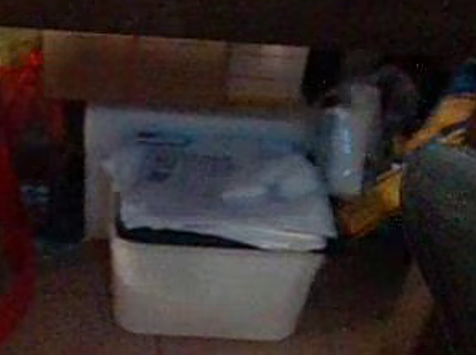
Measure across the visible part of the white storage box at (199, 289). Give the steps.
Real span: about 29.4 cm
Opposite edges: (112, 280), (305, 301)
Span in pixels = sqrt((305 - 112)^2 + (301 - 280)^2) = 194 px
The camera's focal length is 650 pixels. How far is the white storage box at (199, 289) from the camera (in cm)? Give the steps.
Distance from the camera = focal length * real span / span in pixels = 650 * 29.4 / 194 = 98.5 cm
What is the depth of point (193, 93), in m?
1.079
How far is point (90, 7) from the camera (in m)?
0.533
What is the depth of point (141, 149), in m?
1.018
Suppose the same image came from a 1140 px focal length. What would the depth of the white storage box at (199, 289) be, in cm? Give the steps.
Distance from the camera = focal length * real span / span in pixels = 1140 * 29.4 / 194 = 172.8 cm
